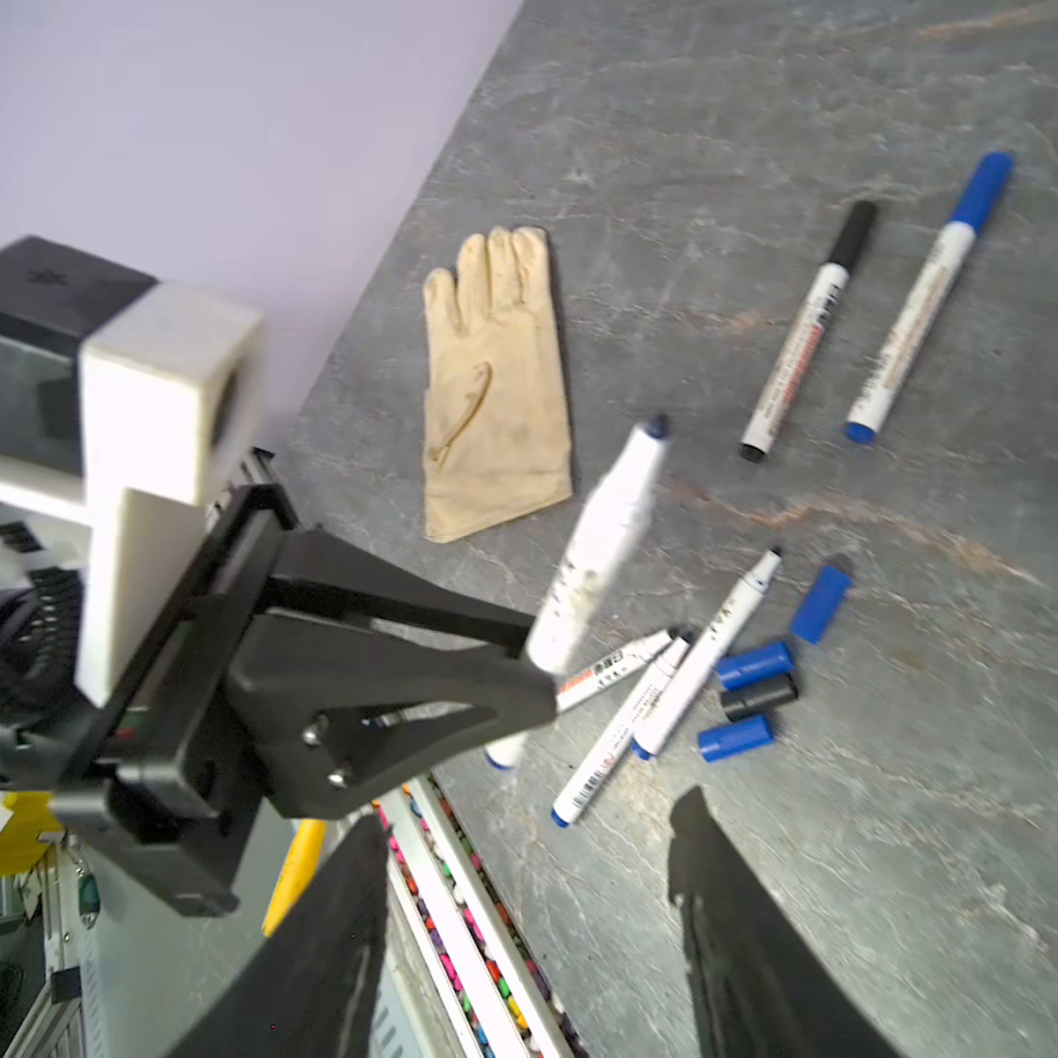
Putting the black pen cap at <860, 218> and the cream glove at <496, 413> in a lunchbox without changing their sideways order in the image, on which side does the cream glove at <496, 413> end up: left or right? left
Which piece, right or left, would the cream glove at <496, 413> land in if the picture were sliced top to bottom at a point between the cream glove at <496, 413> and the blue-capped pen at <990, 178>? left
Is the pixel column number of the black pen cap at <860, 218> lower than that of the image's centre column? no
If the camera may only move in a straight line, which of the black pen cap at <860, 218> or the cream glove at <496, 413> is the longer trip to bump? the cream glove
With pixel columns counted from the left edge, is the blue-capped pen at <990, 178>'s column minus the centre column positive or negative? positive
